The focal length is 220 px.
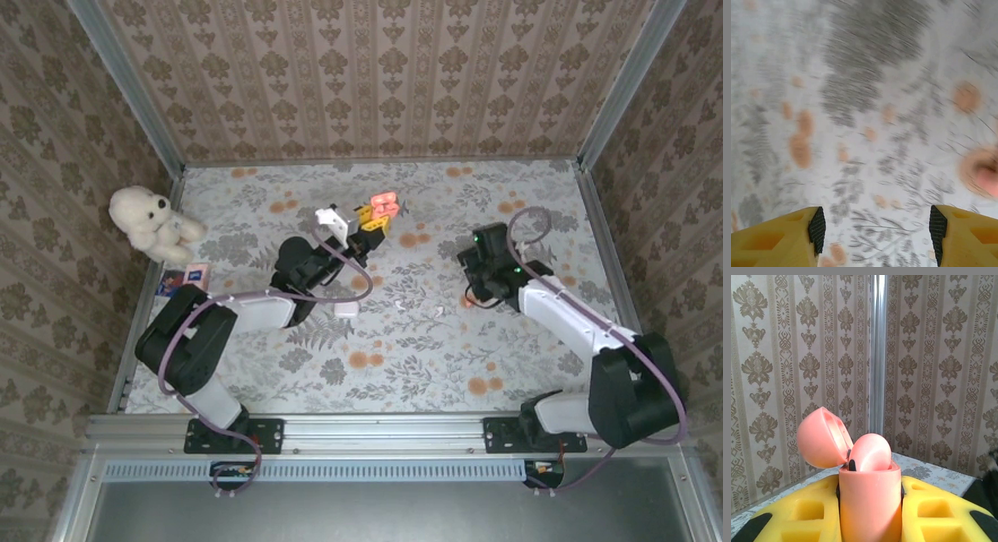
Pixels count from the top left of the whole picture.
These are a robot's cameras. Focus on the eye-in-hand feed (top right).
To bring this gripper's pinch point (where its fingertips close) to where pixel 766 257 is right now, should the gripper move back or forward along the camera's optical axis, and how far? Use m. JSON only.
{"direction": "back", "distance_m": 0.035}

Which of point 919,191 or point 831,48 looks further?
point 831,48

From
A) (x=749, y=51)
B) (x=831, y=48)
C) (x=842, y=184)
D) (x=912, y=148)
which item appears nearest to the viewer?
(x=912, y=148)

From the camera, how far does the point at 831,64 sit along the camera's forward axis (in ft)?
0.731

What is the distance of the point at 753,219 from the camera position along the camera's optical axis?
16.96 inches

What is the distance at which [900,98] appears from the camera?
182 millimetres

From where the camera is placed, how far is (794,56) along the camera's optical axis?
0.256 metres

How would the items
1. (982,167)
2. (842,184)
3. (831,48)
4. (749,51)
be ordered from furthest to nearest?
(749,51)
(842,184)
(831,48)
(982,167)

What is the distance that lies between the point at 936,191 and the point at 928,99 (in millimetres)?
76

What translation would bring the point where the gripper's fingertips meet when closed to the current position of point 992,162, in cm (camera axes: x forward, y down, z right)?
(5.4, -1.5, 8.4)

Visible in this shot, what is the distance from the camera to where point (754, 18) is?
0.951 ft

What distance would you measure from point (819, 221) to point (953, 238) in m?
0.051

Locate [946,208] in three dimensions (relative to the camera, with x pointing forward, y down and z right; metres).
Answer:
(0.082, 0.029, 0.032)

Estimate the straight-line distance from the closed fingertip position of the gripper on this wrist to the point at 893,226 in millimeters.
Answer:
137

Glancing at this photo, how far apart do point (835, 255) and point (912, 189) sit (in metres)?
0.167

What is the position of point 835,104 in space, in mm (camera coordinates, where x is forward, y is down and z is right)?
(231, -30, -31)

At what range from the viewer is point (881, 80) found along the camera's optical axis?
19.0cm

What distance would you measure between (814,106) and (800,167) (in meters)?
0.092

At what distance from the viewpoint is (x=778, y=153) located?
32.2cm

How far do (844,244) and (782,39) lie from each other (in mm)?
262

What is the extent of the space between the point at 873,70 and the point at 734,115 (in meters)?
0.308

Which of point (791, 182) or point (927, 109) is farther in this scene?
point (791, 182)

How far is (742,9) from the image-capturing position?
11.93 inches

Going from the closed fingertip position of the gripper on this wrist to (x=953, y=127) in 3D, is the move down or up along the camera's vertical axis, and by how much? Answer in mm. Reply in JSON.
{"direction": "up", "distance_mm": 40}

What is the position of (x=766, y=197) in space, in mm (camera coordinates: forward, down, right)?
(376, 109, -167)

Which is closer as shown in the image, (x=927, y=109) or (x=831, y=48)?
(x=927, y=109)

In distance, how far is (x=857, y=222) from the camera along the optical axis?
0.247 meters
